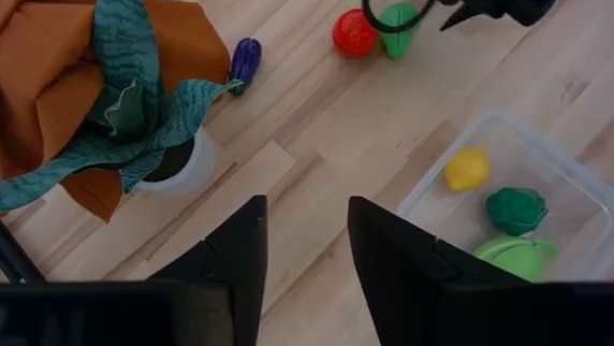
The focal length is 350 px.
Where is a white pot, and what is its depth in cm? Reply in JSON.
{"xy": [187, 181], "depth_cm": 36.7}
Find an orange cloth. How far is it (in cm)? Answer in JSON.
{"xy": [25, 75], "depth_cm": 22.6}
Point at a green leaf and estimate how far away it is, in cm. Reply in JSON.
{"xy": [89, 152], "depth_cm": 26.0}
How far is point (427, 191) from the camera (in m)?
0.401
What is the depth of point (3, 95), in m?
0.237
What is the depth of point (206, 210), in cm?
41.2
